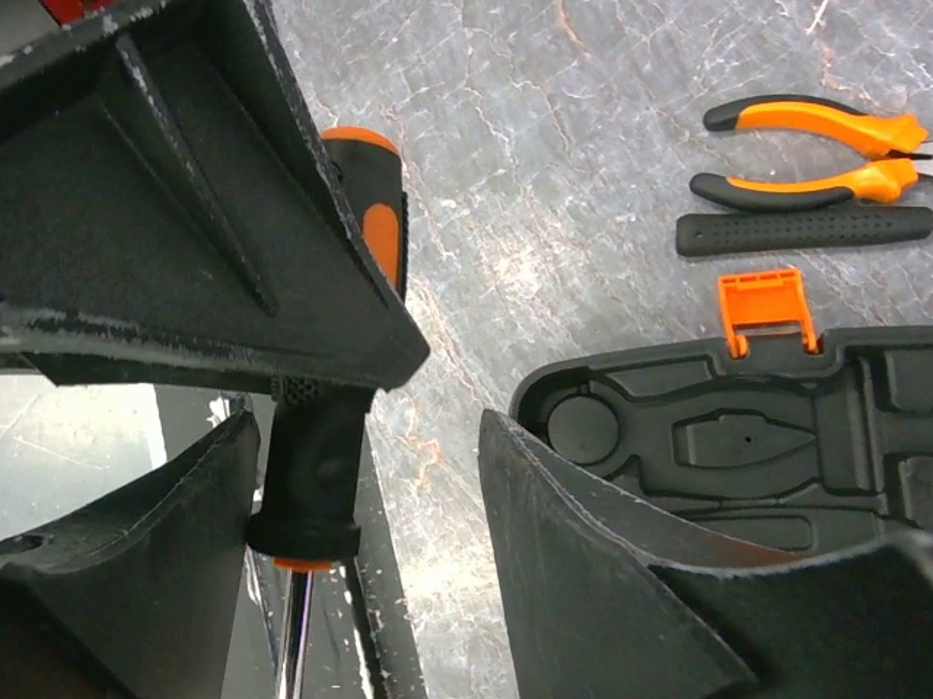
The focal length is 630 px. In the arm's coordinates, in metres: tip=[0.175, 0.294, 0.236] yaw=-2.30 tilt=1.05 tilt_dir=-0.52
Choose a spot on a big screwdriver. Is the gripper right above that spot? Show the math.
Big screwdriver: at (301, 527)
Going straight down, the gripper lands at: (368, 424)
Offset right in the image ≈ -0.007 m
Offset up in the image ≈ -0.022 m
Image right, in the arm's axes = (cos(yaw), sin(yaw)) = (cos(-2.30), sin(-2.30)) = (-0.666, -0.746)
Image up, in the arm's axes = (-sin(yaw), cos(yaw)) = (0.746, -0.666)
Move = offset right × image right + offset up × image up = -0.007 × (-0.666, -0.746) + (-0.022) × (0.746, -0.666) = (-0.012, 0.020) m
Goal = tip + move = (0.175, 0.294) + (-0.012, 0.020) = (0.163, 0.314) m
Length of the move = √((-0.012)² + 0.020²) = 0.023 m
Lined up (within 0.02 m)? 0.023 ≥ 0.02, so no
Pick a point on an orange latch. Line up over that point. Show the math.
Orange latch: at (764, 305)
Going straight down, the gripper lands at: (368, 424)
Offset right in the image ≈ 0.131 m
Offset up in the image ≈ 0.062 m
Image right, in the arm's axes = (cos(yaw), sin(yaw)) = (cos(-2.30), sin(-2.30)) = (-0.666, -0.746)
Image up, in the arm's axes = (-sin(yaw), cos(yaw)) = (0.746, -0.666)
Move = offset right × image right + offset up × image up = 0.131 × (-0.666, -0.746) + 0.062 × (0.746, -0.666) = (-0.041, -0.139) m
Goal = tip + move = (0.175, 0.294) + (-0.041, -0.139) = (0.134, 0.155) m
Length of the move = √((-0.041)² + (-0.139)²) = 0.145 m
Lined up already (within 0.02 m)? 0.145 ≥ 0.02, so no
